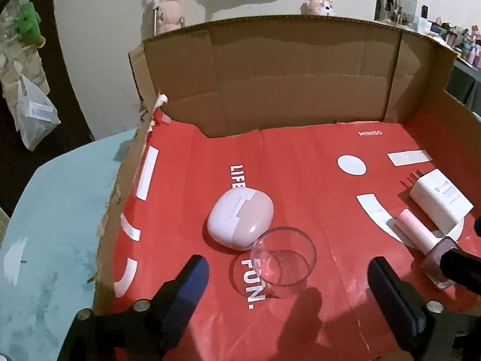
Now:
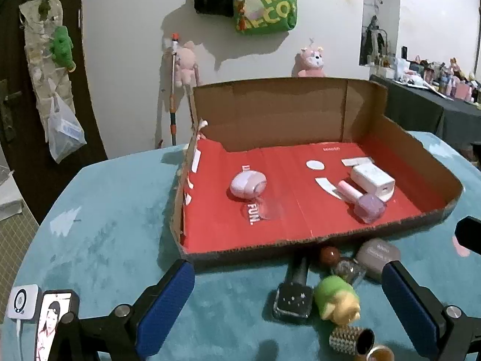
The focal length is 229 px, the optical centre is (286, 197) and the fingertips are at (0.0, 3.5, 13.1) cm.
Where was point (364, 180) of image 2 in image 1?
[435, 207]
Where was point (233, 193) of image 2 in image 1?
[214, 238]
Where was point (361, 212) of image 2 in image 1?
[435, 271]
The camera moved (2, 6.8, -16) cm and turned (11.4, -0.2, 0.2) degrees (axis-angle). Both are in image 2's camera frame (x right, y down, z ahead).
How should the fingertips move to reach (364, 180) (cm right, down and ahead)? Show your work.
Same point in image 1: (435, 207)
Lens distortion: too large to triangulate
Depth ≈ 33.5 cm
Right of the camera ≈ 11.9 cm
Down from the camera ≈ -2.6 cm
Offset = (right, down, depth) − fingertips = (11.9, -2.6, 33.5) − (0.0, 3.5, 13.1) = (11.9, -6.1, 20.4) cm
Between the fingers? no
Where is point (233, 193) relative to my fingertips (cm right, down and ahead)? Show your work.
Same point in image 1: (214, 238)
Lens distortion: small
Corrected for the turn = (214, 238) rotated by (-11.4, 0.2, -0.2) degrees = (211, 288)
Parallax in y = 288 − 193 = 95 px
Pixels from centre = 288 − 197 = 91 px
Depth = (focal length × move down − pixels from centre × move ahead) / parallax = (229 × 6.8 − 91 × (-16)) / 95 = (1557.2 − (-1456)) / 95 = 3013.2 / 95 = 31.7 cm
Right of the camera ≈ -7.6 cm
Down from the camera ≈ -0.6 cm
Offset = (right, down, depth) − fingertips = (-7.6, -0.6, 31.7) − (0.0, 3.5, 13.1) = (-7.6, -4.1, 18.6) cm
Between the fingers? no
